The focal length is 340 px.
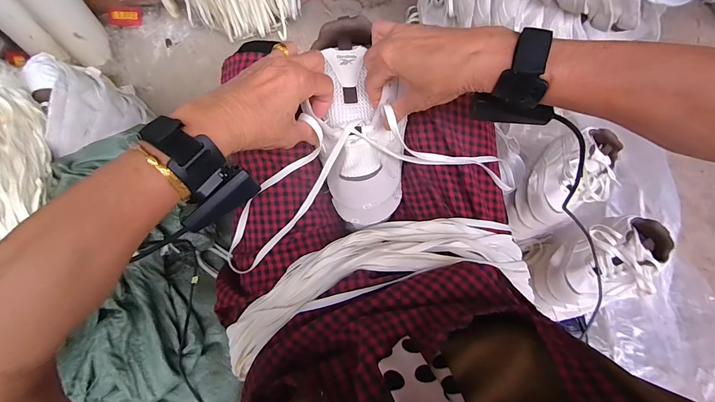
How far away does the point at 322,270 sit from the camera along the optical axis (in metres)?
0.369

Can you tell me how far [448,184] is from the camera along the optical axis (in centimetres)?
40.3

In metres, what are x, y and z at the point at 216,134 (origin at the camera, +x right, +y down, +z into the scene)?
(-0.109, -0.052, 0.263)

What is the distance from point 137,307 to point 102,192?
0.475 meters

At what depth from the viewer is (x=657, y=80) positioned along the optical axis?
8.51 inches

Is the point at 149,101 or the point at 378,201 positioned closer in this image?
the point at 378,201

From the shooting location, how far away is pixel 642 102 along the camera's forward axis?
0.737ft

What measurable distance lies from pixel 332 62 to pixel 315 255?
0.215 m

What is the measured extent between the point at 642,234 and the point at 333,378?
0.659 m

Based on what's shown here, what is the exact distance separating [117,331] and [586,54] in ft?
2.356

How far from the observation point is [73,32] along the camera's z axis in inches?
33.22

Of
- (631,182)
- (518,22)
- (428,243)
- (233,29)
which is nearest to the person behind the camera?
(428,243)

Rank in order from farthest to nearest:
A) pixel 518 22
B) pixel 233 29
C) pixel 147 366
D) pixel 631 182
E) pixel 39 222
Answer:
pixel 233 29, pixel 631 182, pixel 518 22, pixel 147 366, pixel 39 222

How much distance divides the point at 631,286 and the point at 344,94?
617 mm

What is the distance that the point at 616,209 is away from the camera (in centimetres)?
75.7

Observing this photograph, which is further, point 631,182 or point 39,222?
point 631,182

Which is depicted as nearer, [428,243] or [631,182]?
[428,243]

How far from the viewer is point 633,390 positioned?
0.674ft

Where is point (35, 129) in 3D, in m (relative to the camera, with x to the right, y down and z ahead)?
(-0.557, -0.123, 0.590)

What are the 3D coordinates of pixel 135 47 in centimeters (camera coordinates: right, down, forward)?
(-59.1, -40.8, 90.5)

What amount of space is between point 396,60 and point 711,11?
115.2 cm

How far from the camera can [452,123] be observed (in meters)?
0.399

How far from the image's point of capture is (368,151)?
0.380 m
